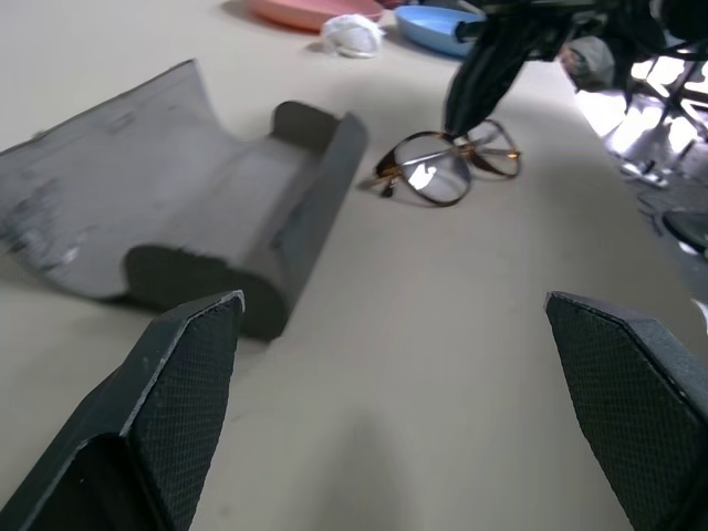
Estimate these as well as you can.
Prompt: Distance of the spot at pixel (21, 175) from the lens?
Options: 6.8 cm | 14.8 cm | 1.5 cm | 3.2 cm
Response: 14.8 cm

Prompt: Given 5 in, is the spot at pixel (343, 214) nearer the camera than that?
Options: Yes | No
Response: No

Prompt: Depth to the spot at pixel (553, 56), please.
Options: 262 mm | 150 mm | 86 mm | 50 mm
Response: 262 mm

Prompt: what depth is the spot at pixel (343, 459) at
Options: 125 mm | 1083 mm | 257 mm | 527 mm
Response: 125 mm

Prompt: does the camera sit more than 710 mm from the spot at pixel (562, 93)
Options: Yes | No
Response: No

